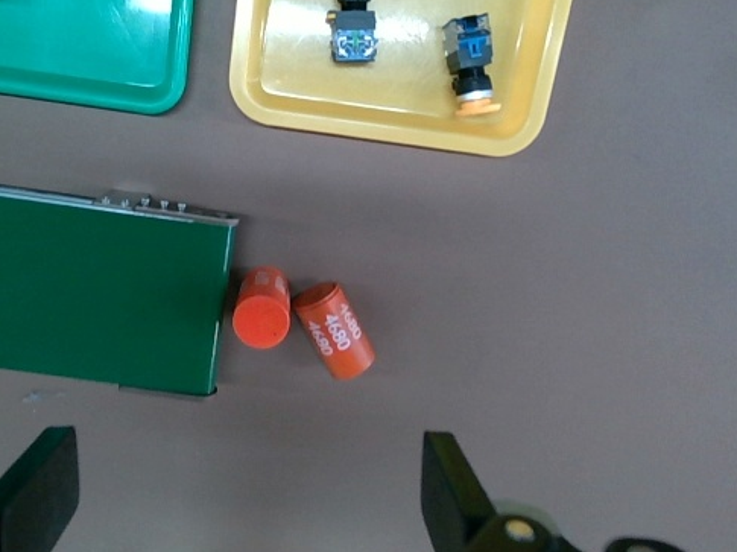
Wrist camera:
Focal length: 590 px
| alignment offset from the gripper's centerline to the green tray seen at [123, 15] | left 12.9 centimeters and up 20.2 centimeters |
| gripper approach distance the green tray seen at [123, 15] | 35.6 centimeters |
